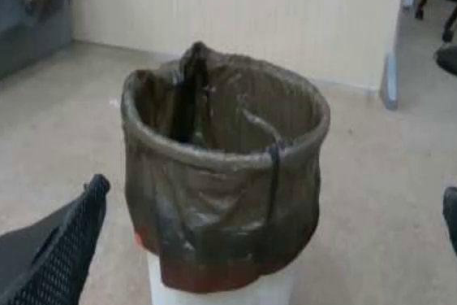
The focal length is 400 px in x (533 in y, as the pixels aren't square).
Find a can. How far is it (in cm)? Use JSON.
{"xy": [221, 215], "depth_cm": 40.4}
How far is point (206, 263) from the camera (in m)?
0.419
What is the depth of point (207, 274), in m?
0.423
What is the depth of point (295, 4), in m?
1.325
